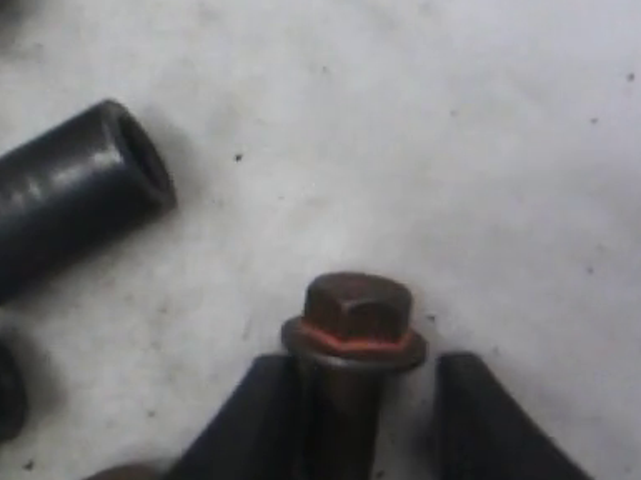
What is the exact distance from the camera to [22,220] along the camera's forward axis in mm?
109

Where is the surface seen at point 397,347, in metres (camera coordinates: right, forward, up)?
(0.010, 0.108, -0.014)

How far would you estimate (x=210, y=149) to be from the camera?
12.2 centimetres

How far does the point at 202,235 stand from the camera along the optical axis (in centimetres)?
12.4

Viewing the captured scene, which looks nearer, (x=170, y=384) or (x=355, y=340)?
(x=355, y=340)

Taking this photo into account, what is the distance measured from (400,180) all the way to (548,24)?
32mm

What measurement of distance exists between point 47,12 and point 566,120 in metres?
0.078

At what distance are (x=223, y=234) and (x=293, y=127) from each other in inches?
0.75

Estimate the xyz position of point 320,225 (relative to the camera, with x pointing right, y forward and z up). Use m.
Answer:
(0.000, 0.123, 0.002)

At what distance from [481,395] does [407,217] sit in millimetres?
31

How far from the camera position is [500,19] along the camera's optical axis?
117 mm

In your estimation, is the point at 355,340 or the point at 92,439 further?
the point at 92,439

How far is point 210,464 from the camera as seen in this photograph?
0.087 meters

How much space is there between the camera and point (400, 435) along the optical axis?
4.94 inches

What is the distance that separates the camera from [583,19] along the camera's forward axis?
0.117 metres

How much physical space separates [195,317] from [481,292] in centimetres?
4.3

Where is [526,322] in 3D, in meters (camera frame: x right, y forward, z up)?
(0.031, 0.123, -0.012)

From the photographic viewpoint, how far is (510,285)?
0.122 metres

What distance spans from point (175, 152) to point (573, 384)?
6.9 centimetres

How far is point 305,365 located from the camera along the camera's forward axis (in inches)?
4.35
